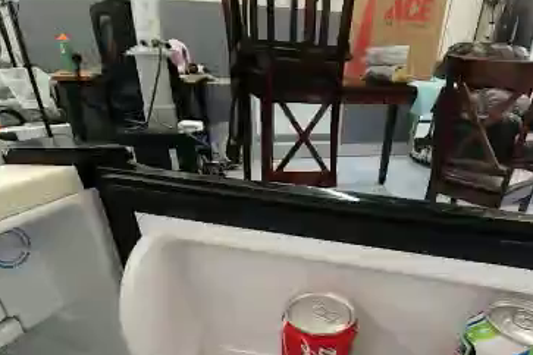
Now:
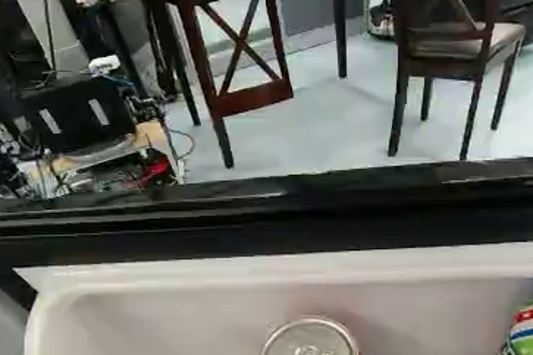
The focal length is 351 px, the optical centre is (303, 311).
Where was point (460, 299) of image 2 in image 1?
[434, 303]
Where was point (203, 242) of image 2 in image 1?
[271, 219]
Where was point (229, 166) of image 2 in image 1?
hidden
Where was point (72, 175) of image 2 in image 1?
hidden
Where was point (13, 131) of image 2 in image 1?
hidden
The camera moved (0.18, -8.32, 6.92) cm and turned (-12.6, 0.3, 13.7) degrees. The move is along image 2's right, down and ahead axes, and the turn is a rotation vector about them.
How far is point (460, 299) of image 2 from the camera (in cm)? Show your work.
In image 1: (434, 303)
Lens distortion: small
Without the rotation = (434, 303) rotated by (12.6, -0.3, -13.7) degrees = (422, 193)
Parallax in y = 193 − 299 = -106 px
Pixels from centre = 193 − 311 = -118 px
Depth = (focal length × move down − pixels from centre × move ahead) ÷ parallax = (351 × (-8.32) − (-118) × 6.92) ÷ (-106) = (-2920.32 − (-816.56)) ÷ (-106) = -2103.76 ÷ (-106) = 19.8 cm
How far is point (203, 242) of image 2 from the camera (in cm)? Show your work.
In image 1: (271, 219)
Lens distortion: small
Without the rotation = (271, 219) rotated by (12.6, -0.3, -13.7) degrees = (234, 142)
Parallax in y = 142 − 242 = -100 px
Pixels from centre = 142 − 311 = -169 px
Depth = (focal length × move down − pixels from centre × move ahead) ÷ parallax = (351 × (-8.32) − (-169) × 6.92) ÷ (-100) = (-2920.32 − (-1169.48)) ÷ (-100) = -1750.84 ÷ (-100) = 17.5 cm
